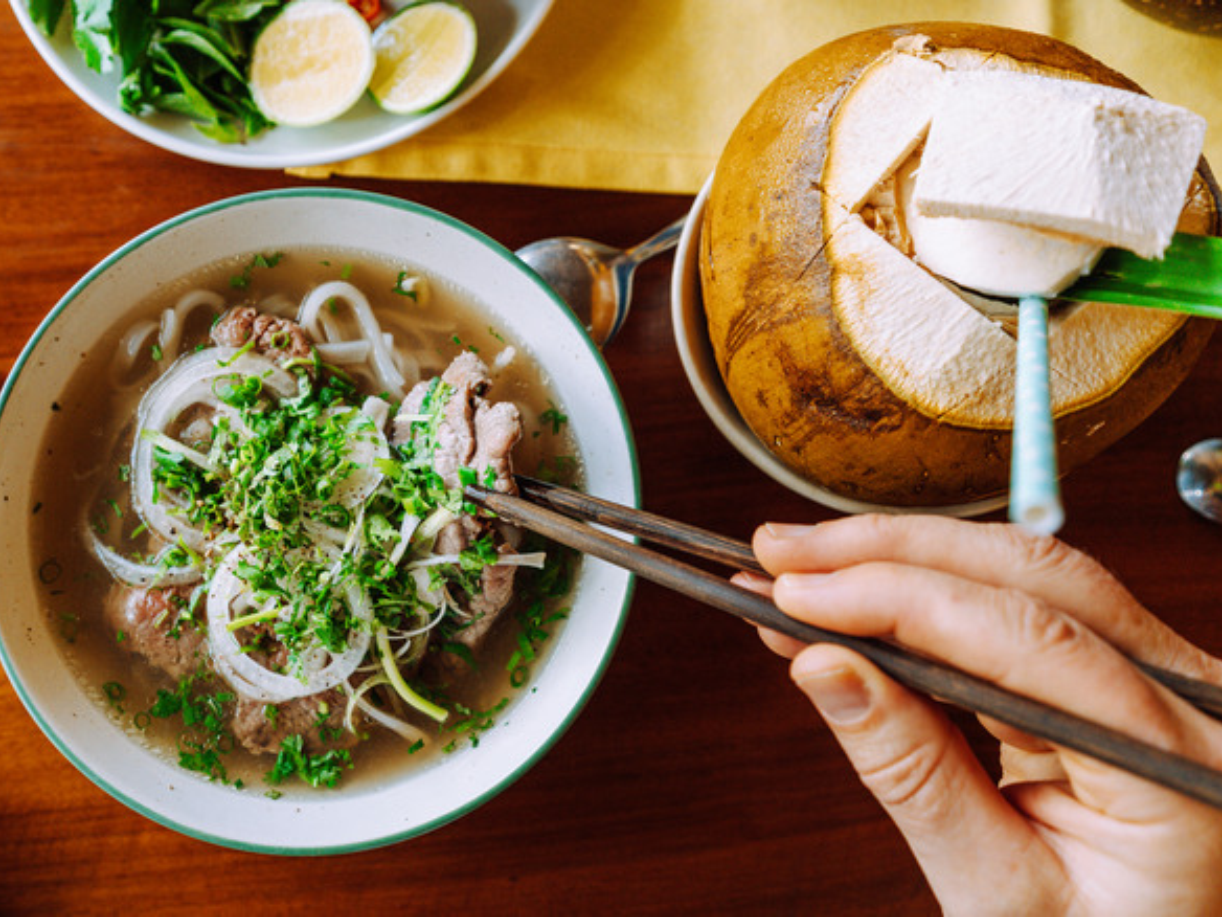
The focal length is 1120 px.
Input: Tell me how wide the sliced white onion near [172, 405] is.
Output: 3.3 centimetres
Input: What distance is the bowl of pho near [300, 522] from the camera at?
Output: 32.4 centimetres
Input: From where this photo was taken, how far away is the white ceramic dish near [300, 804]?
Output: 33.7 centimetres
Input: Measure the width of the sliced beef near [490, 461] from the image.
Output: 3.7 centimetres
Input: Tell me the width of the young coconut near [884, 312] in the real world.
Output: 11.7 centimetres
